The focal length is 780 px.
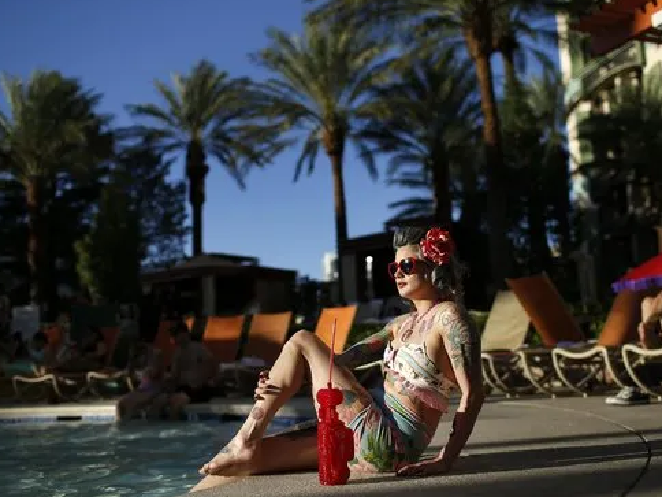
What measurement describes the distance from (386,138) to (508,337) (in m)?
17.5

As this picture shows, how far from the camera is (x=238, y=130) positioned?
27896 mm

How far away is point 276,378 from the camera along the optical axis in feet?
10.5

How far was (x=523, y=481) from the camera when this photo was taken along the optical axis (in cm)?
292

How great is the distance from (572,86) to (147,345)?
1084 inches

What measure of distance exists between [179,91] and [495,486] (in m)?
28.9

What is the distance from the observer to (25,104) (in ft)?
90.3

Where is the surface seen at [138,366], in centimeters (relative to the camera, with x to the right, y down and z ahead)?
(-275, 168, 1114)

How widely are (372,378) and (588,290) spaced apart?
894 inches

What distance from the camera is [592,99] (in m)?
32.2

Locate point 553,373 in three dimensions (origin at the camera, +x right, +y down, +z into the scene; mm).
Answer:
(2453, 1374, 8564)

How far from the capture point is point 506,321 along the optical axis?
1018 cm

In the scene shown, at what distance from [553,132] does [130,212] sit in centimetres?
1784

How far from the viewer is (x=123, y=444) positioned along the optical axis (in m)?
7.33

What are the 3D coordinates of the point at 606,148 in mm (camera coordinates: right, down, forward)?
(9640, -3493, 27158)

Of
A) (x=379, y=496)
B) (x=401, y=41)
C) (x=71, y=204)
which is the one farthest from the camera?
(x=71, y=204)

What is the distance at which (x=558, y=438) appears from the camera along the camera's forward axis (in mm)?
4280

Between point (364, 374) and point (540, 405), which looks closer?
point (540, 405)

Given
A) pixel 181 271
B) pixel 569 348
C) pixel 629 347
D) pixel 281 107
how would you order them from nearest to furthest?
pixel 629 347, pixel 569 348, pixel 281 107, pixel 181 271

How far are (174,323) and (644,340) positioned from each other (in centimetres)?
557

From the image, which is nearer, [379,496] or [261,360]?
[379,496]

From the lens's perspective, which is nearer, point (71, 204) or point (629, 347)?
point (629, 347)

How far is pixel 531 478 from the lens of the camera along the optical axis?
298 centimetres
